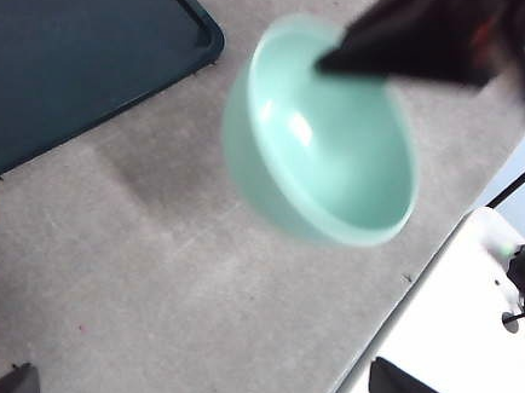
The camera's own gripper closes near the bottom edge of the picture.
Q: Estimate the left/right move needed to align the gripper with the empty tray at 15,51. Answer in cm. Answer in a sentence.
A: The lateral move that lines the hand up with the empty tray at 15,51 is 13.8 centimetres left.
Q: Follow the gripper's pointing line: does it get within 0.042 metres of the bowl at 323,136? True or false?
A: false
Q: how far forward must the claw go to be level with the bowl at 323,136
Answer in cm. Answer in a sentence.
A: The forward distance from the fingertips along the approach axis to the bowl at 323,136 is 26.4 centimetres.
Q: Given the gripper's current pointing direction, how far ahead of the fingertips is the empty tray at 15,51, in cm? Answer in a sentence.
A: The forward offset of the empty tray at 15,51 from the gripper's fingertips along the gripper's pointing direction is 31.4 centimetres.
